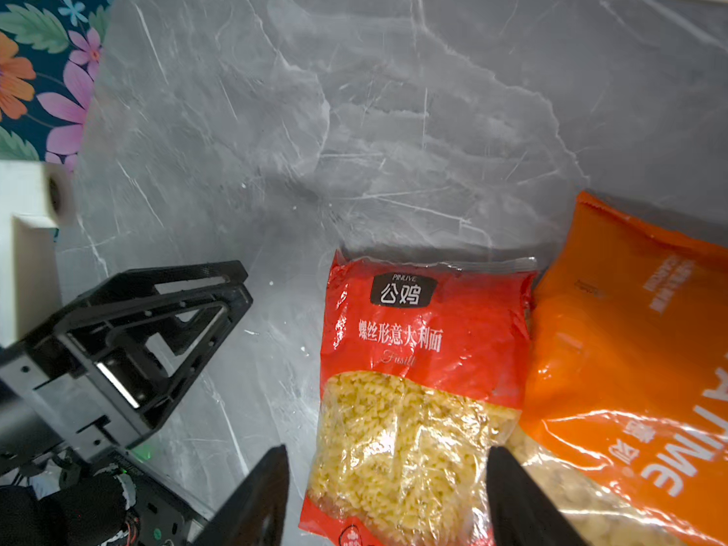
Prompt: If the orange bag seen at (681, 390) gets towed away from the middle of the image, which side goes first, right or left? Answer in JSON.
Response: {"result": "right"}

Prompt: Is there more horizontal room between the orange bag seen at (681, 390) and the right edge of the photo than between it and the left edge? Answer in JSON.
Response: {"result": "no"}

